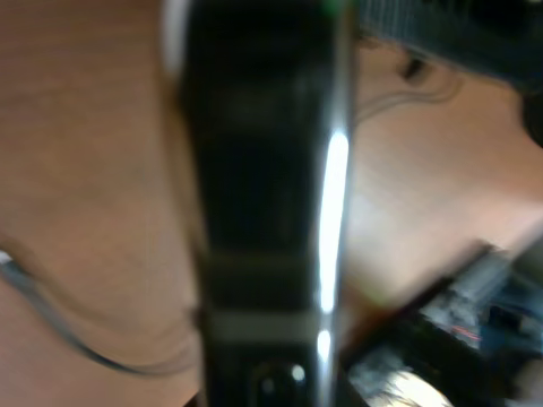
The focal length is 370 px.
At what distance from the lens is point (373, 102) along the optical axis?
0.33m

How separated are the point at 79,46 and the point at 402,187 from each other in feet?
1.05

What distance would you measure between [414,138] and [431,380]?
26.3cm

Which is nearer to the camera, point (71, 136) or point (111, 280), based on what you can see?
point (71, 136)

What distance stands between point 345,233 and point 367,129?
0.339ft

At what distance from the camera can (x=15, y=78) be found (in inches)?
7.47

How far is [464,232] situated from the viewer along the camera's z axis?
0.51 m

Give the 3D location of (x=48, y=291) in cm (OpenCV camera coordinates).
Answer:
(-13.4, 5.3, 22.5)

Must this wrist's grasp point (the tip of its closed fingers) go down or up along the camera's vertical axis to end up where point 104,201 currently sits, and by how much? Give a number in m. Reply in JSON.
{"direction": "up", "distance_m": 0.035}

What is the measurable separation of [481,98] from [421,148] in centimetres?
11.8

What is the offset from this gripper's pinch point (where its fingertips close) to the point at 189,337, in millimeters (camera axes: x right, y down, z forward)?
(-68, 72, 196)

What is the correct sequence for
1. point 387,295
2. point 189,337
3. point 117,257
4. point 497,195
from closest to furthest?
point 117,257
point 189,337
point 387,295
point 497,195

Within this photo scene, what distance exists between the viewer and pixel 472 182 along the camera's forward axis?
476 millimetres

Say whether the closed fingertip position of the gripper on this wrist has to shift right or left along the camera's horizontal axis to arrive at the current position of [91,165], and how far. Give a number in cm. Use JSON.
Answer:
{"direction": "left", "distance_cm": 10.9}

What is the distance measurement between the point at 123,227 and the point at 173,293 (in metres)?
0.07

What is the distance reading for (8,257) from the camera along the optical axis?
8.22 inches

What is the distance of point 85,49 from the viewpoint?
0.663 feet

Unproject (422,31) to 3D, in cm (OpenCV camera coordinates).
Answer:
(3.5, -4.0, 8.4)

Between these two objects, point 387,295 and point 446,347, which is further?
point 387,295

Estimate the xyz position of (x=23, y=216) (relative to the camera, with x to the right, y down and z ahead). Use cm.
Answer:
(-13.7, 0.7, 20.8)

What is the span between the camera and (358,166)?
346 mm

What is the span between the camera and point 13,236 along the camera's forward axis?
20.7 centimetres

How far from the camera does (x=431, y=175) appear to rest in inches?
16.51

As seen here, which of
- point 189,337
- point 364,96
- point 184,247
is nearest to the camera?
point 184,247

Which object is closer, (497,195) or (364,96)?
(364,96)

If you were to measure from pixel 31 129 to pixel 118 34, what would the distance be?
0.07m

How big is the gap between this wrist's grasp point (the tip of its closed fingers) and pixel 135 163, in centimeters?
17.4
